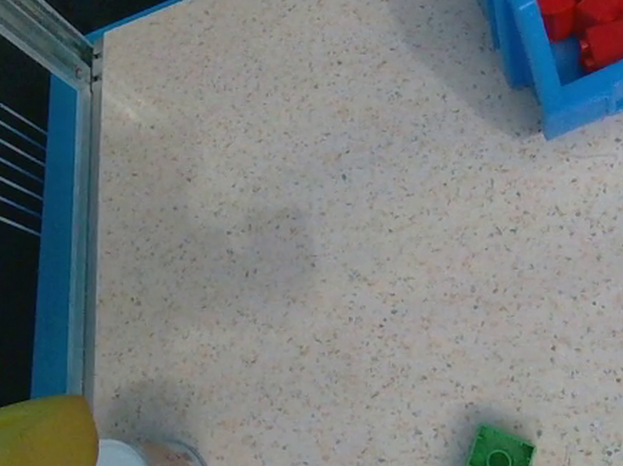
Where along the depth axis is the surface at (366, 400), counting from the camera? Report lengths in cm. Just the number. -> 35.5
The surface at (46, 307): less than 66 cm from camera? -> Yes.
At what distance from the camera does the surface at (427, 109) appear? Report lengths in cm. Just the number. -> 41.0
Give an estimate of the distance between the surface at (464, 99) and the surface at (613, 372). Report lengths in cm. Just the number. -> 21.1
How much distance separates the camera from the surface at (613, 372)? Report lengths in cm. Just the number. -> 30.6
